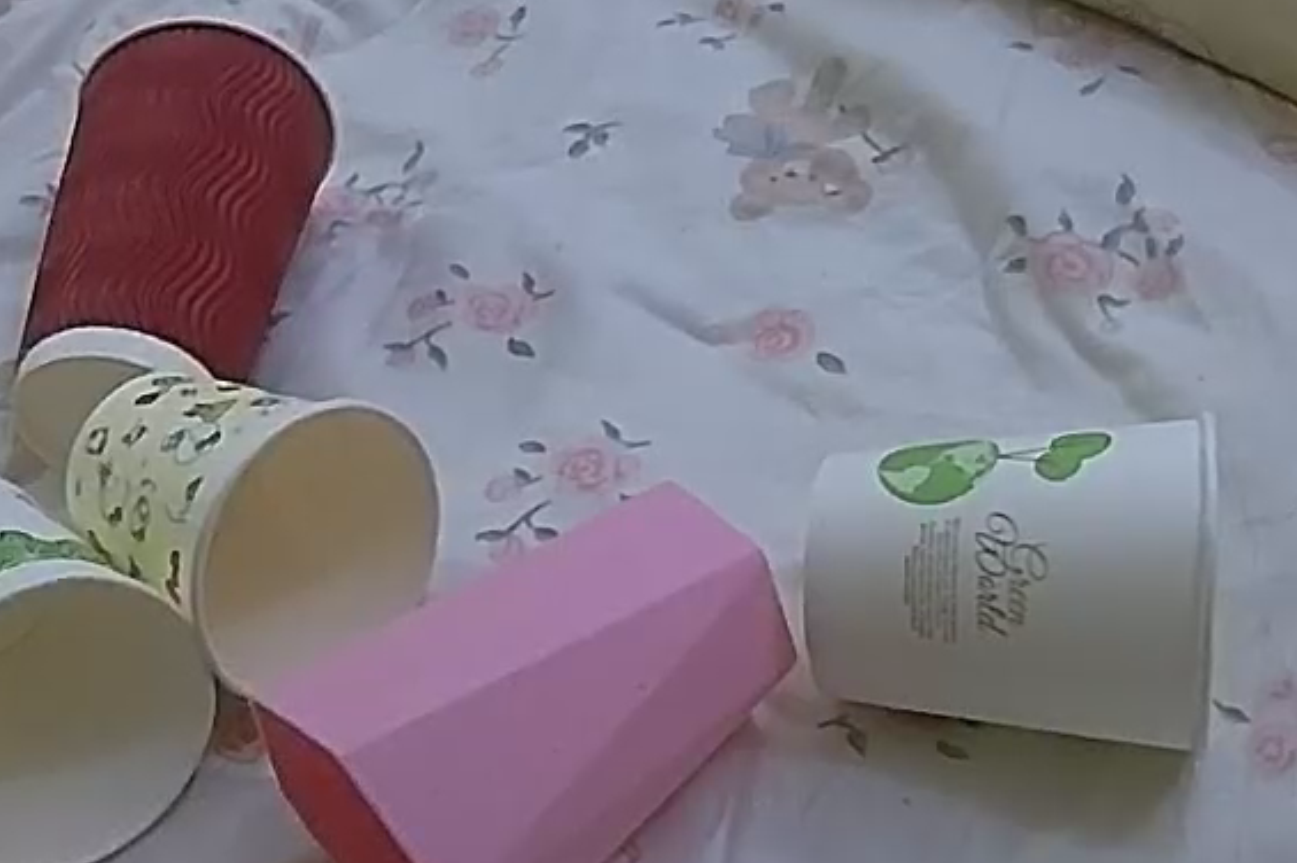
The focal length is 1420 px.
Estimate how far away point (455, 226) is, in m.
0.445
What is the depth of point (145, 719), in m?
0.297
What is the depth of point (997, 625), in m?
0.263
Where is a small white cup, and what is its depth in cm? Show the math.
Position in the image: (983, 579)
Endpoints: (1007, 441), (1007, 724)
Size in the image = 724 − 441 = 283 px
Physical size ≈ 5.6 cm
Distance = focal length × physical size ÷ size in the image = 1420 × 5.6 ÷ 283 = 28.1 cm
